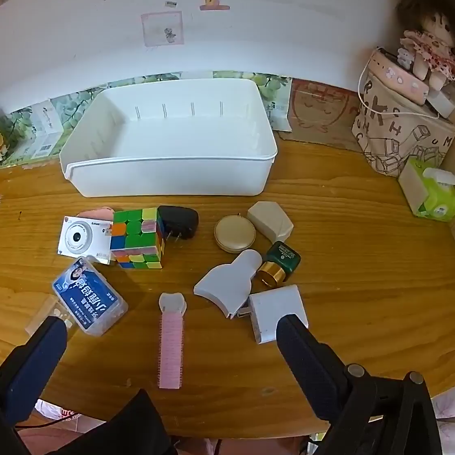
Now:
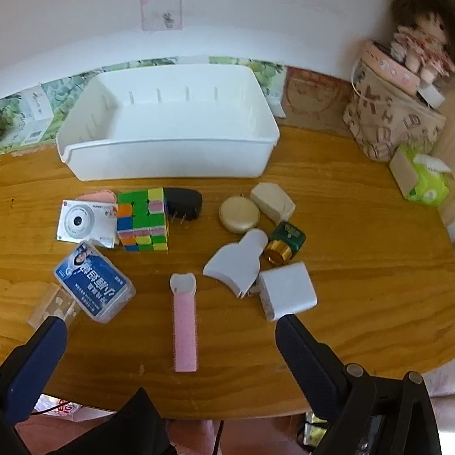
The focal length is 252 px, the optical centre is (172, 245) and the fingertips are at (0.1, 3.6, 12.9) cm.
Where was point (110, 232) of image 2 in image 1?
[106, 249]
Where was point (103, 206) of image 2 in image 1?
[100, 223]
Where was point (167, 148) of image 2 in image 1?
[167, 166]
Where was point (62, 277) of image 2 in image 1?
[58, 290]
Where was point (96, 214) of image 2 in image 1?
[94, 231]
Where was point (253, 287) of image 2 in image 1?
[242, 308]
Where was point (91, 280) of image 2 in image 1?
[85, 295]
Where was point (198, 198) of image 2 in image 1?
[194, 217]
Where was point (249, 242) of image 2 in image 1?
[241, 262]
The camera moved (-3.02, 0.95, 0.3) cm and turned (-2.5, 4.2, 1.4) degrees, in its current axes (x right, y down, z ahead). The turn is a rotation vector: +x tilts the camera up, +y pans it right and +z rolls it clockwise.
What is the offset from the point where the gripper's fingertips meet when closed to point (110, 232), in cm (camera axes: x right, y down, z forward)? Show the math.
Same point in image 1: (106, 249)
Lens distortion: small
Corrected for the turn = (106, 249) rotated by (2.5, -4.2, -1.4) degrees = (86, 240)
Disparity in x = 86 - 110 = -24 px
Pixels from centre = 86 - 172 = -86 px
Depth = (focal length × move right - pixels from centre × move ahead) / disparity = (252 × (-3.02) - (-86) × 0.3) / (-24) = (-761.04 - (-25.8)) / (-24) = -735.24 / (-24) = 30.6 cm
Right of the camera ≈ -7.8 cm
Down from the camera ≈ -1.6 cm
From the fingertips = (right, down, depth) - fingertips = (-7.8, -1.6, 30.6) - (0.1, 3.6, 12.9) = (-7.9, -5.2, 17.7) cm
Is that point where the fingertips would close? no
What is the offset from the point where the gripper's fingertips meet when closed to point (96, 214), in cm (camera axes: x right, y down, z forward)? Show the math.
Same point in image 1: (94, 231)
Lens distortion: small
Corrected for the turn = (94, 231) rotated by (2.5, -4.2, -1.4) degrees = (72, 222)
Disparity in x = 72 - 96 = -24 px
Pixels from centre = 72 - 172 = -100 px
Depth = (focal length × move right - pixels from centre × move ahead) / disparity = (252 × (-3.02) - (-100) × 0.3) / (-24) = (-761.04 - (-30)) / (-24) = -731.04 / (-24) = 30.5 cm
Right of the camera ≈ -9.5 cm
Down from the camera ≈ -3.8 cm
From the fingertips = (right, down, depth) - fingertips = (-9.5, -3.8, 30.5) - (0.1, 3.6, 12.9) = (-9.6, -7.4, 17.6) cm
Is that point where the fingertips would close? no
